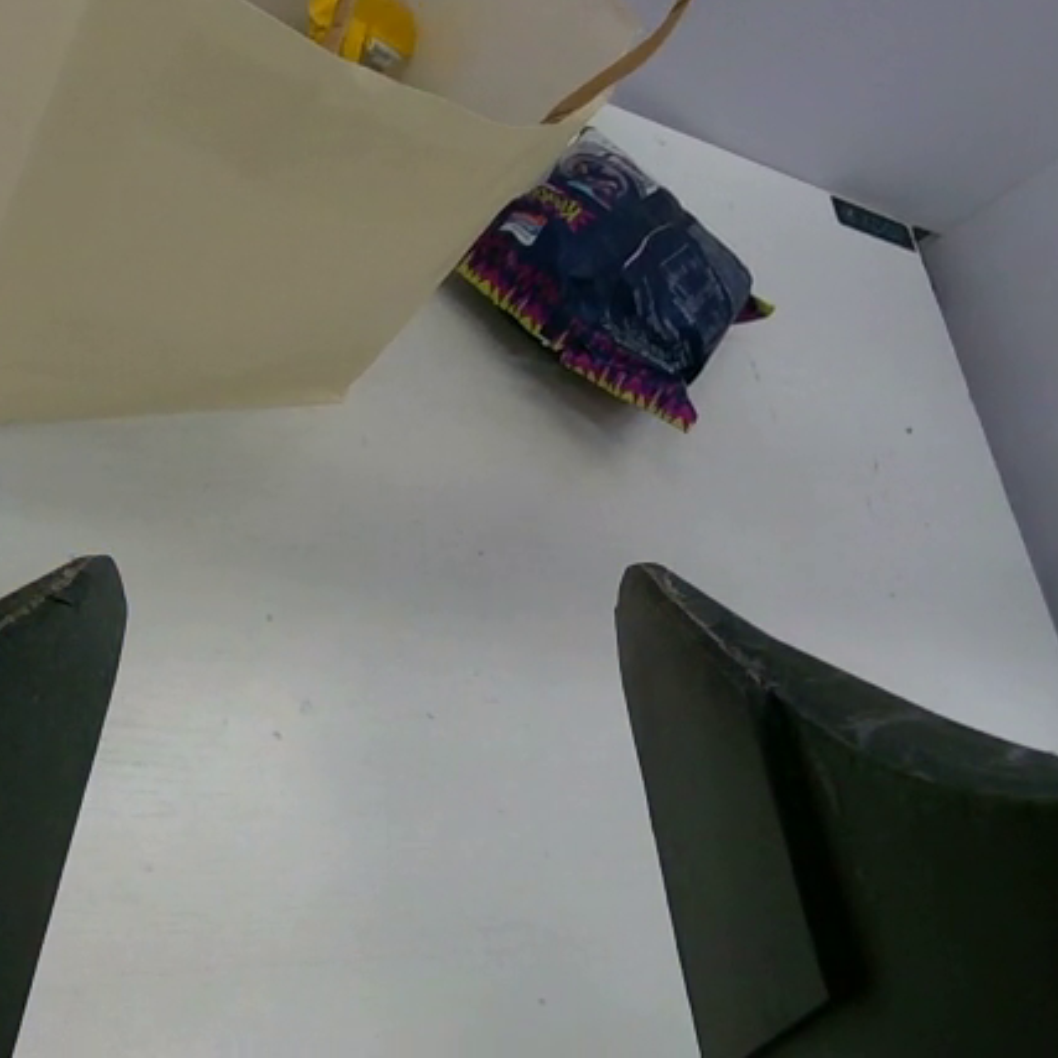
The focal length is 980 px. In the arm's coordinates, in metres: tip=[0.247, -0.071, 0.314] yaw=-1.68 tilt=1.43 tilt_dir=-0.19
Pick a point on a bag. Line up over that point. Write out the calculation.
Bag: pixel (174, 209)
Spot straight below the gripper: (21, 852)
Offset right in the picture ≈ -0.014 m, ignoring height (the point only appears right of the landing spot because of the viewpoint)
Offset up in the picture ≈ 0.184 m
Picture right, in the arm's axes = (cos(yaw), sin(yaw)) = (cos(-1.68), sin(-1.68)) = (-0.109, -0.994)
Picture up, in the arm's axes = (-sin(yaw), cos(yaw)) = (0.994, -0.109)
Move = offset right · picture right + offset up · picture up = -0.014 · (-0.109, -0.994) + 0.184 · (0.994, -0.109) = (0.184, -0.006) m
Target = tip + move = (0.247, -0.071) + (0.184, -0.006) = (0.431, -0.077) m
Distance to move = √(0.184² + (-0.006)²) = 0.184 m
Lined up already (within 0.02 m)? 0.184 ≥ 0.02, so no
